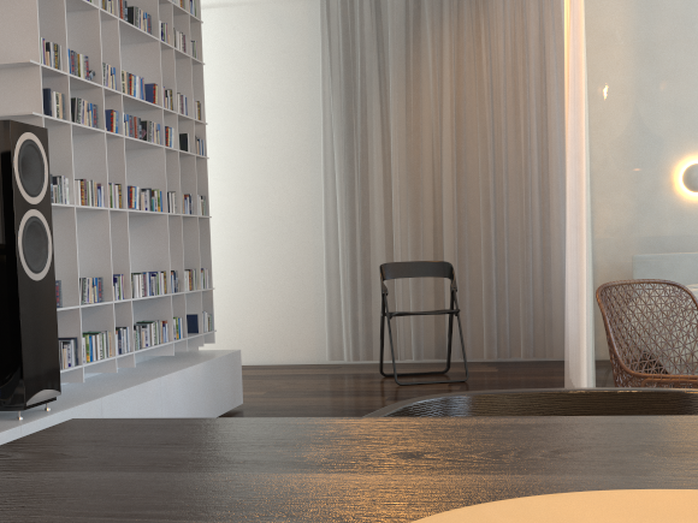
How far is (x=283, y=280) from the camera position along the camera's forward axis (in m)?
8.16

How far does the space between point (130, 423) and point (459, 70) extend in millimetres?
6672

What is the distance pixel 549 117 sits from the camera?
747 centimetres

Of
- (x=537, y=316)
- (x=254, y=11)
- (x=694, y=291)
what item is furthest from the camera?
(x=254, y=11)

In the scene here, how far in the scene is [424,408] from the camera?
51.0 inches

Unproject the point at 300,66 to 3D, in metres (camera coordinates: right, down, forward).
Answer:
(-0.37, -1.47, 8.11)

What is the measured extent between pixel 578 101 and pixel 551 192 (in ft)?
7.06

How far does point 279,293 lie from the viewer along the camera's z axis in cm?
817

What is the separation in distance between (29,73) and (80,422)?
3078 mm

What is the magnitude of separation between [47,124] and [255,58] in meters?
4.15

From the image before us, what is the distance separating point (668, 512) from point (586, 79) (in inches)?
160

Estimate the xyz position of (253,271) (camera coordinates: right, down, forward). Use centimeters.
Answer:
(-74, 8, 820)

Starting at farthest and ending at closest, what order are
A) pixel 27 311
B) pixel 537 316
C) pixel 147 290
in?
pixel 537 316, pixel 147 290, pixel 27 311

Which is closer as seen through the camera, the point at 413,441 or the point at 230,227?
the point at 413,441

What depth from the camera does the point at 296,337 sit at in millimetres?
8149

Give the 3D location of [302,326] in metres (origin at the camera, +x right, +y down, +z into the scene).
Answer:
(-0.36, 0.50, 8.14)

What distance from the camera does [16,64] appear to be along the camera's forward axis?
391cm

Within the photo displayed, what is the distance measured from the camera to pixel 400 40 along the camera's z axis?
7.65 metres

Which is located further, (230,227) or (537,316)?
(230,227)

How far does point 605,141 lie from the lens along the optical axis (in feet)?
14.8

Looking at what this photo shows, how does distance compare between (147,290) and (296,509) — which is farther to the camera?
(147,290)

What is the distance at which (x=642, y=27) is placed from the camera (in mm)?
4483

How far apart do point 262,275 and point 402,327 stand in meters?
1.24
